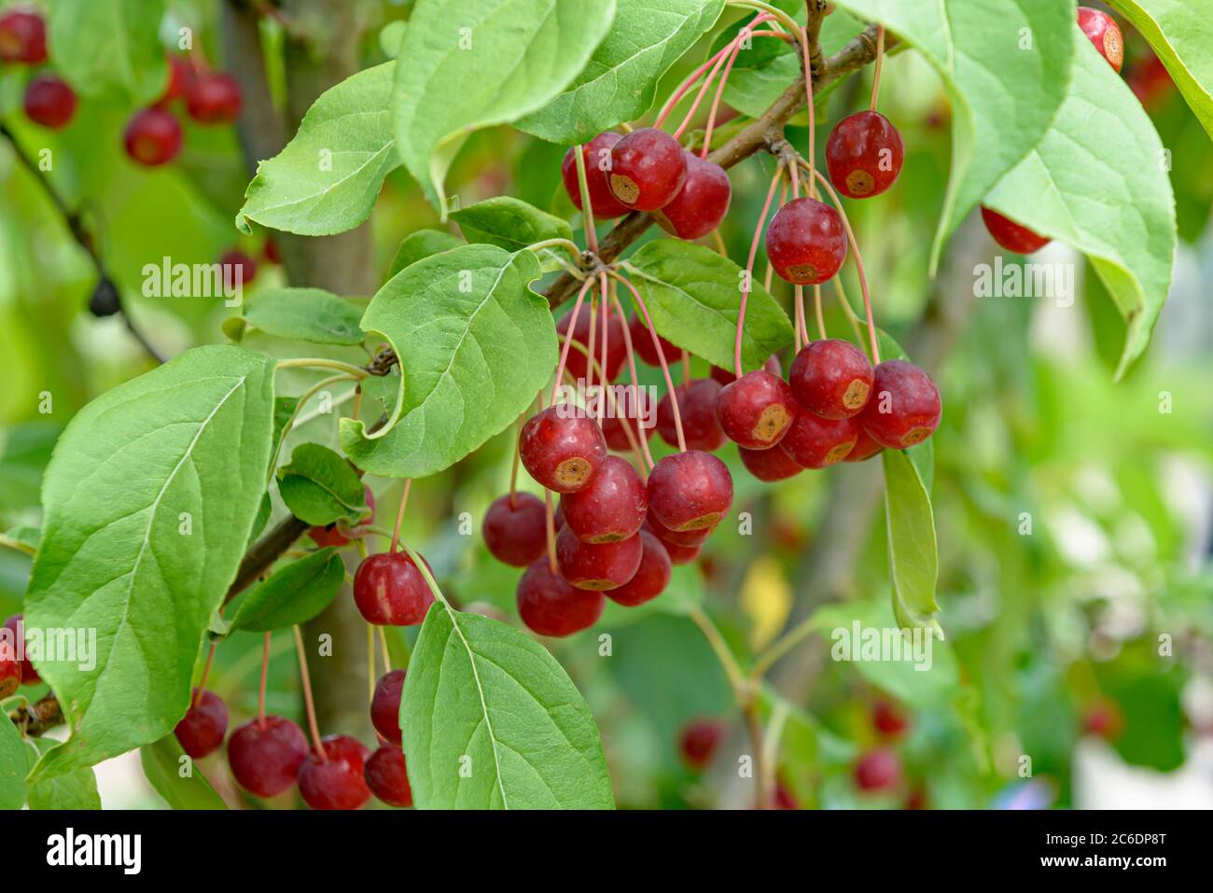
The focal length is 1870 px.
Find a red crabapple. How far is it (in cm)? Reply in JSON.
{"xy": [562, 448], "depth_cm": 23.9}
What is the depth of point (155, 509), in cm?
23.1
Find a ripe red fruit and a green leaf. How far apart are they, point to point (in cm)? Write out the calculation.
Ripe red fruit: pixel (901, 405), depth ~ 25.1 cm
Green leaf: pixel (146, 542), depth ~ 22.9 cm
Gap across the image ~ 9.7 cm
Depth gap = 25.1 - 22.9 = 2.2 cm
Straight-line distance = sqrt(gap across the image**2 + depth gap**2) = sqrt(9.7**2 + 2.2**2) = 9.9 cm
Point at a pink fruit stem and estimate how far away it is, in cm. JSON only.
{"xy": [750, 270], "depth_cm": 25.3}
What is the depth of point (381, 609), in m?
0.254
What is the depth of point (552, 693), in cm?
25.2
